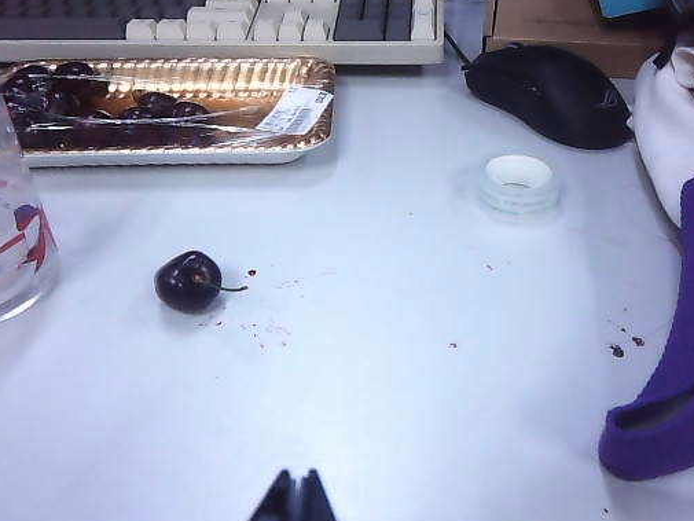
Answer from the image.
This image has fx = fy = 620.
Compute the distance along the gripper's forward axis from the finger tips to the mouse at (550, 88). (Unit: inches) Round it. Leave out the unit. 13
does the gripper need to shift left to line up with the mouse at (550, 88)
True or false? false
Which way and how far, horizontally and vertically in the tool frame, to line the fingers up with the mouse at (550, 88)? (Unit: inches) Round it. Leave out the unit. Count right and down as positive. [5, 2]
